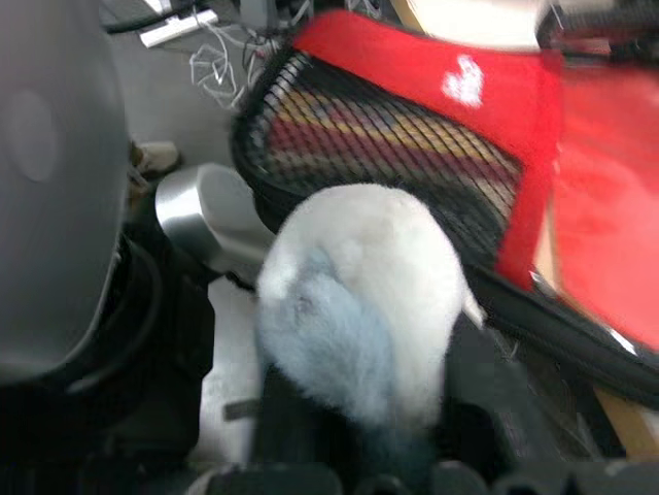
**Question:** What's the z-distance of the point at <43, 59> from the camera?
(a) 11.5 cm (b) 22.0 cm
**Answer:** a

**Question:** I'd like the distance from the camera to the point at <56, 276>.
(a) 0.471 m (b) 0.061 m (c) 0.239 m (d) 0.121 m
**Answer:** d

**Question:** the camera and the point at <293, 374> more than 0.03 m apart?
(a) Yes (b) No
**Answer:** a

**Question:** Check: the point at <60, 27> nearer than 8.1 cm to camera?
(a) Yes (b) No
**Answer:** b

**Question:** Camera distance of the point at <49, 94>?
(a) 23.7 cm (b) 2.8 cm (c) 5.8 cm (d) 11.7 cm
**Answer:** d

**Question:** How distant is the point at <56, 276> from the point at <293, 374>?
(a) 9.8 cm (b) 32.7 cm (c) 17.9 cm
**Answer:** a

